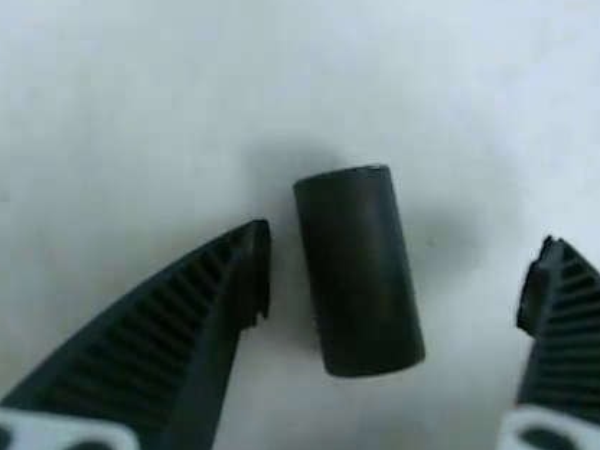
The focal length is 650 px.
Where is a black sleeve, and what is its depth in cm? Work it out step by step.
Pixel: (359, 270)
Edge pixels: (340, 171), (377, 375)
Size in the image = √((377 − 340)² + (375 − 171)²) = 207 px
Actual size ≈ 4.2 cm
Depth = focal length × actual size ÷ size in the image = 650 × 4.2 ÷ 207 = 13.2 cm
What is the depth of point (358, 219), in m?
0.14
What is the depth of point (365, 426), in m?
0.16
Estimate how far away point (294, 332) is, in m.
0.15
